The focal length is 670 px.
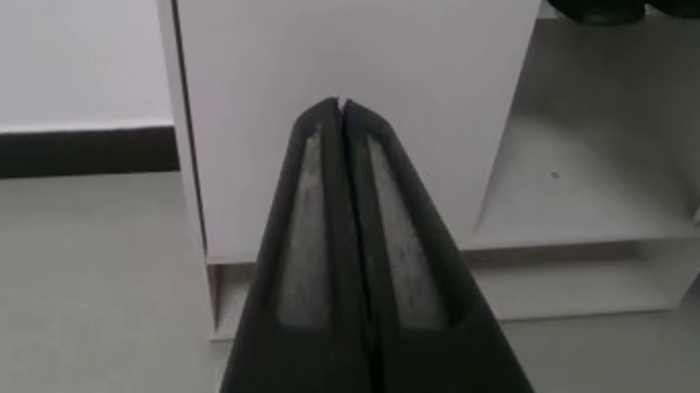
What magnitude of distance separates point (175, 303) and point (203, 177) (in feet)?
0.906

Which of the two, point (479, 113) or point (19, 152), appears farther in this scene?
point (19, 152)

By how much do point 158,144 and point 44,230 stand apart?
0.171 metres

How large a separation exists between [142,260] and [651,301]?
1.870 ft

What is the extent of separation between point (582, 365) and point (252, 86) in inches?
19.17

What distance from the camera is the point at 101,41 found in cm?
71.8

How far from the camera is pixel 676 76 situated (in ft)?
2.364

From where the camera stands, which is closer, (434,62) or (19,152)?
(434,62)

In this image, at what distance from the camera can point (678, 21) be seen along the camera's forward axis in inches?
27.76

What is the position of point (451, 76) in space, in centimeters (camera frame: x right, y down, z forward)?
(7.0, -8.6, 48.5)

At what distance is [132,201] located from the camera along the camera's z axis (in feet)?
2.672

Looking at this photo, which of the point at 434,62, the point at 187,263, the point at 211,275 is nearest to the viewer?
the point at 434,62

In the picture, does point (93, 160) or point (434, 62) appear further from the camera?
point (93, 160)

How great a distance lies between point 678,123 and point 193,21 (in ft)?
1.773

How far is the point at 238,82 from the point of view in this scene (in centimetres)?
44.8

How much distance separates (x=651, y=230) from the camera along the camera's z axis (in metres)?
0.672

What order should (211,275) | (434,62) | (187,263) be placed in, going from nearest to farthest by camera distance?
(434,62) → (211,275) → (187,263)

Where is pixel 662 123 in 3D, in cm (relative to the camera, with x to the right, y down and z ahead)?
(33.3, -7.9, 75.3)

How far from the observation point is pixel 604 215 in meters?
0.685

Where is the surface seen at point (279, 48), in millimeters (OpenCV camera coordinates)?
(-48, -98, 434)

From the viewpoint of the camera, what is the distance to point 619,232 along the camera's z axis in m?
0.672

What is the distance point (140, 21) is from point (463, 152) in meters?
0.389

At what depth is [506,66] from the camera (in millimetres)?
489
